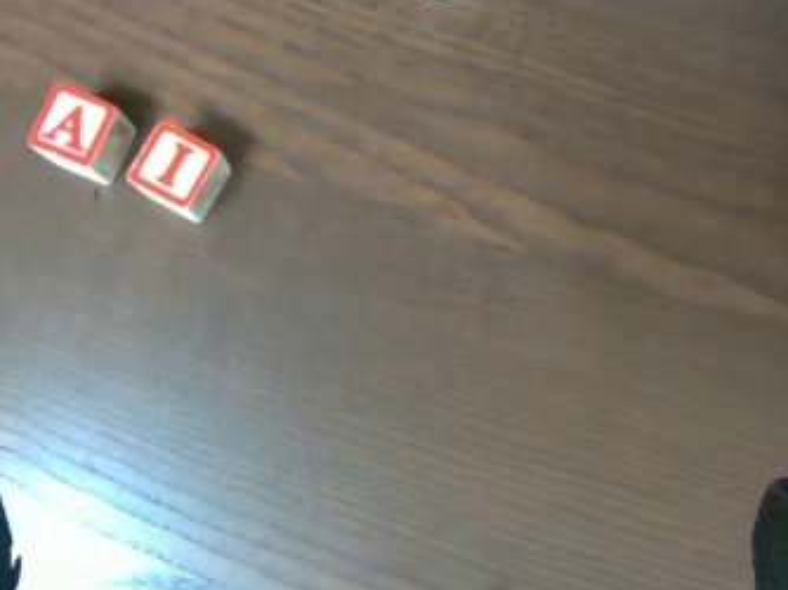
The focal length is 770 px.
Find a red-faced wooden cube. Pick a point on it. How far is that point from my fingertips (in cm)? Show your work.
Where the fingertips would meet: at (368, 544), depth ≈ 9.5 cm
Red-faced wooden cube: at (180, 168), depth ≈ 32.2 cm
Forward = object depth − fingertip depth = 32.2 − 9.5 = 22.7 cm
Right of the fingertips ≈ -8.0 cm
Down from the fingertips ≈ -7.5 cm
Total distance = √(forward² + right² + down²) = √(22.7² + (-8.0)² + (-7.5)²) = 25.2 cm
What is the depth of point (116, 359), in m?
0.341
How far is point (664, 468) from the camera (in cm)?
33.4
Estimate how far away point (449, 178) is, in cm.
35.3
